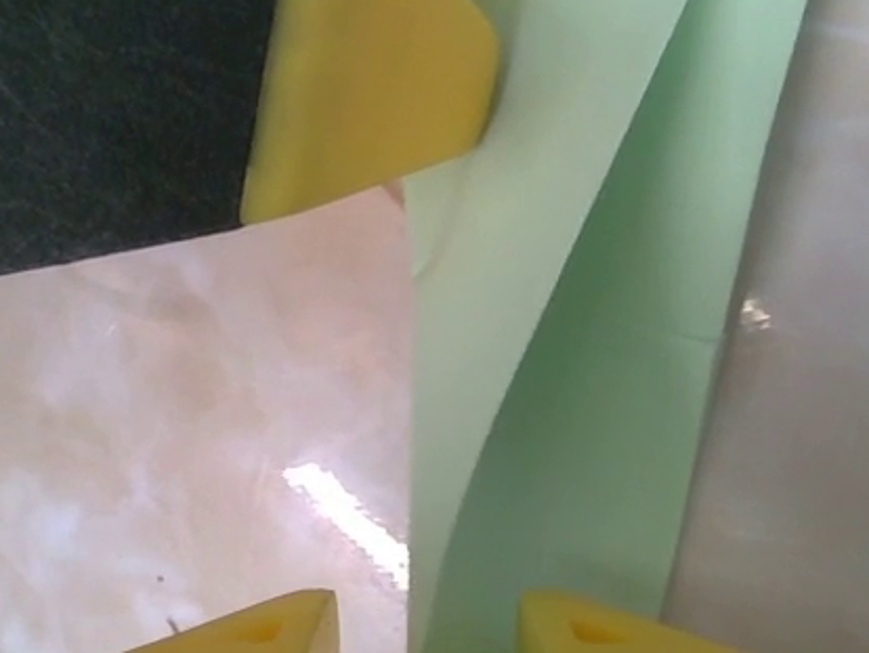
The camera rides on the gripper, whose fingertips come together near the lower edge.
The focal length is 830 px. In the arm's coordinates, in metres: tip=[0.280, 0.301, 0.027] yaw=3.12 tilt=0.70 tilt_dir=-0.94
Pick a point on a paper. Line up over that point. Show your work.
Paper: at (571, 502)
Going straight down, the gripper lands at: (486, 597)
Offset right in the picture ≈ 0.012 m
Offset up in the picture ≈ 0.013 m
Picture right, in the arm's axes = (cos(yaw), sin(yaw)) = (cos(3.12), sin(3.12)) = (-1.000, 0.022)
Picture up, in the arm's axes = (-sin(yaw), cos(yaw)) = (-0.022, -1.000)
Move = offset right × picture right + offset up × picture up = 0.012 × (-1.000, 0.022) + 0.013 × (-0.022, -1.000) = (-0.012, -0.013) m
Target = tip + move = (0.280, 0.301) + (-0.012, -0.013) = (0.268, 0.288) m
Length of the move = √((-0.012)² + (-0.013)²) = 0.018 m
Lined up before moving (within 0.02 m)? 0.018 < 0.02, so yes
